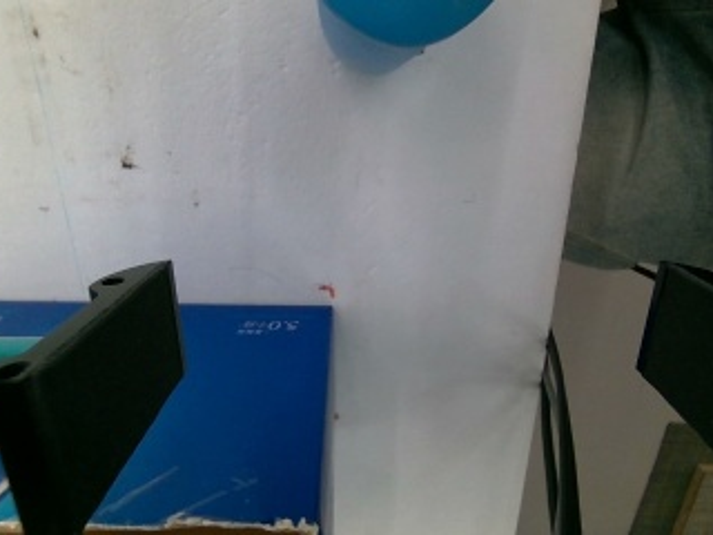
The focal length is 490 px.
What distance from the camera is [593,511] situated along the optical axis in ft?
3.927

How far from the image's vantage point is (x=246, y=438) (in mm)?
190

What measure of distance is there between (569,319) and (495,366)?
75.7 centimetres

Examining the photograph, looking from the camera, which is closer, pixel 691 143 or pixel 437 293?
pixel 437 293

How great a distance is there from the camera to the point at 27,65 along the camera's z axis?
254 mm

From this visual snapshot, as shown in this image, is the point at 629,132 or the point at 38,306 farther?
the point at 629,132

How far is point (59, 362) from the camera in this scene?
64 mm

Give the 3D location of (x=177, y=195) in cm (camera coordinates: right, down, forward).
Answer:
(-10.2, -4.1, 27.8)

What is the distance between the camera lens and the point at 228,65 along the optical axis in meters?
0.255

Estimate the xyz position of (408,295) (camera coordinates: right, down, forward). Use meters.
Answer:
(0.033, 0.017, 0.301)

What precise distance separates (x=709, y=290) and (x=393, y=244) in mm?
215

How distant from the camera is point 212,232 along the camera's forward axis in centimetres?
28.6

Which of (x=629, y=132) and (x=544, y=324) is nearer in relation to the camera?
(x=544, y=324)

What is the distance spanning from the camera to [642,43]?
1.191ft

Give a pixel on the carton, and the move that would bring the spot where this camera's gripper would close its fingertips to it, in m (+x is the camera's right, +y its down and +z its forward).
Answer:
[239, 424], offset (-0.060, 0.056, 0.084)

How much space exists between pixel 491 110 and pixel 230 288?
184 millimetres

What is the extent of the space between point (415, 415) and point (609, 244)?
0.204 m

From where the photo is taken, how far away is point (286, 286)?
0.298 metres
